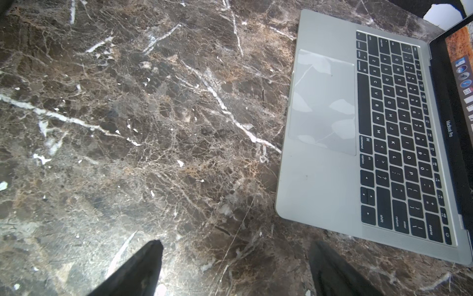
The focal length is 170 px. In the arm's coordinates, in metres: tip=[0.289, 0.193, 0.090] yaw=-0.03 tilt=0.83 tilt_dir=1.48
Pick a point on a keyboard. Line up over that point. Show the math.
Keyboard: at (401, 194)
Where the gripper would land: (229, 235)
Error right in the image ≈ 0.197 m
Error up in the image ≈ 0.042 m
Image right, in the arm's axes = (cos(yaw), sin(yaw)) = (cos(-0.03), sin(-0.03)) = (1.000, -0.030)
Image up, in the arm's axes = (-sin(yaw), cos(yaw)) = (0.030, 1.000)
Move = error right · image right + error up · image up = 0.197 · (1.000, -0.030) + 0.042 · (0.030, 1.000) = (0.198, 0.036) m
Goal = tip + move = (0.289, 0.193) + (0.198, 0.036) = (0.487, 0.229) m
Length of the move = √(0.198² + 0.036²) = 0.201 m
Lined up already (within 0.02 m)? 0.201 ≥ 0.02, so no
